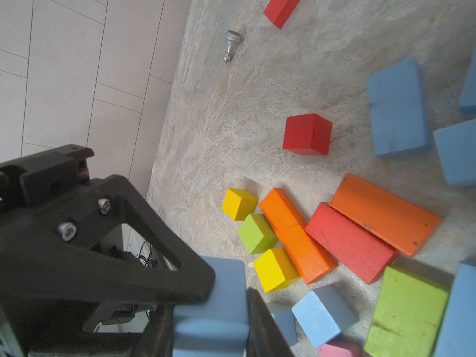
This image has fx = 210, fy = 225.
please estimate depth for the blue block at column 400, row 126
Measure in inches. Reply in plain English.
The range from the camera to the blue block at column 400, row 126 is 5.9 in.
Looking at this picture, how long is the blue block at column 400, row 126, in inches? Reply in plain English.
The longest side of the blue block at column 400, row 126 is approximately 2.4 in.
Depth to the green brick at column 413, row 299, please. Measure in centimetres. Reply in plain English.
The green brick at column 413, row 299 has a depth from the camera of 13.6 cm.
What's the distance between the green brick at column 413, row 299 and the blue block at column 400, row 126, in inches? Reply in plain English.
Straight-line distance, the green brick at column 413, row 299 to the blue block at column 400, row 126: 4.2 in.
